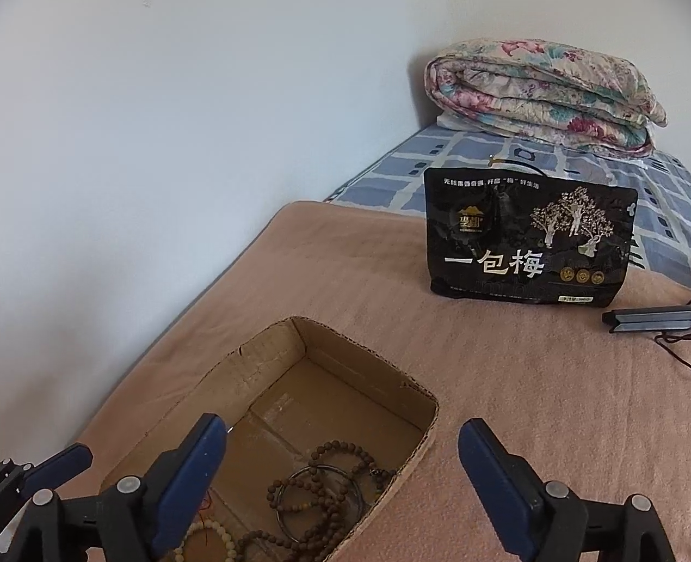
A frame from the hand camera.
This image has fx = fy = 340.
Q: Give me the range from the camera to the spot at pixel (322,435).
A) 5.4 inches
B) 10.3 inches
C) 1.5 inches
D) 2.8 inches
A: B)
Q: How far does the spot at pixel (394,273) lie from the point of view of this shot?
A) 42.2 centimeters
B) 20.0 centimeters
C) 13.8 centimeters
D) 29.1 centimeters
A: A)
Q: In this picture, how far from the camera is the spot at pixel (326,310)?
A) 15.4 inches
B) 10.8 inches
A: A)
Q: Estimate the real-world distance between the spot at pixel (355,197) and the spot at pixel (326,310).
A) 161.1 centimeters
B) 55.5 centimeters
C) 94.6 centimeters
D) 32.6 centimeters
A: D)
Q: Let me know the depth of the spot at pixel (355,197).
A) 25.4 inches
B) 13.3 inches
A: A)
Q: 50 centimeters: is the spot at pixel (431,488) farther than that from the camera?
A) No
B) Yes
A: A)
